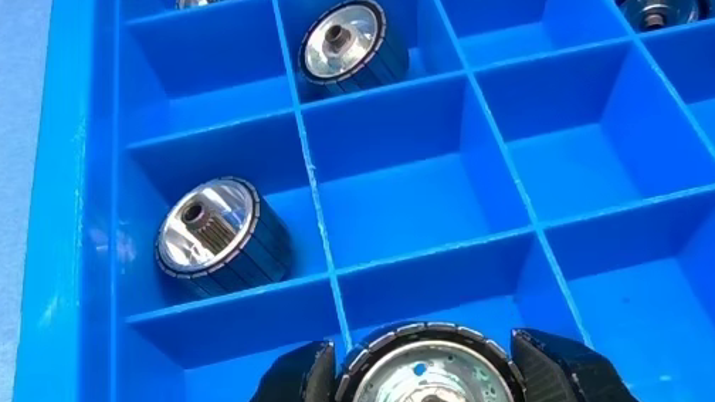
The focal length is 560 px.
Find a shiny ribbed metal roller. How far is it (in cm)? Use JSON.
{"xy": [222, 237], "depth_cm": 14.6}
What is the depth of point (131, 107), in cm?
16.7
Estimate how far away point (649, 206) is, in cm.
13.5
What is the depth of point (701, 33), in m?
0.17
